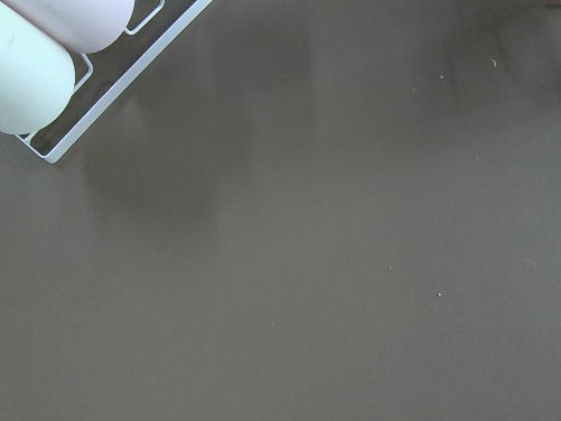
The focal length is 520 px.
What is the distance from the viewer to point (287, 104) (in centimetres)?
44.9

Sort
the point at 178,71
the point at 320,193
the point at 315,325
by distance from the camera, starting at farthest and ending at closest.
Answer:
the point at 178,71 > the point at 320,193 > the point at 315,325

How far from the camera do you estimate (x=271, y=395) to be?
1.276ft

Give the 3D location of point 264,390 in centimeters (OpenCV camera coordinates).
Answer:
(-1.2, 13.7, 39.1)

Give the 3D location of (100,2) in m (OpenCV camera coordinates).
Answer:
(-0.119, -0.138, 0.356)

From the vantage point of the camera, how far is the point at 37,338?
1.363 ft

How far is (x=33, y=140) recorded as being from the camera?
1.497 feet

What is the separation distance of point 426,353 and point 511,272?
0.092m

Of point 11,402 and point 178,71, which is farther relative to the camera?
point 178,71

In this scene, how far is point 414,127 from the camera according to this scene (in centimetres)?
43.4

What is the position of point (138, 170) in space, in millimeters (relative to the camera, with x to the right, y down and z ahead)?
(-120, -33, 445)

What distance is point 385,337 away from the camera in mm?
393

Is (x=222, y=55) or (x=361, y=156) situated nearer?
(x=361, y=156)

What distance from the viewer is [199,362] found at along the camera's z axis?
0.400 metres

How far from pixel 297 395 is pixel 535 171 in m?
0.259

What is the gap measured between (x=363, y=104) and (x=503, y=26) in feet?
0.460

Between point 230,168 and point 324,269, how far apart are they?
0.115 metres

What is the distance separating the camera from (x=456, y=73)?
0.443 m

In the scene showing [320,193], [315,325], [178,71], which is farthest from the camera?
[178,71]

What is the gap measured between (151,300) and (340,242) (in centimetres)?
15.8

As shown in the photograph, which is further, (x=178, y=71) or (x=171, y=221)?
(x=178, y=71)

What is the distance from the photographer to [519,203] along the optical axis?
0.410 meters

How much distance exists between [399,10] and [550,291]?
26.8cm
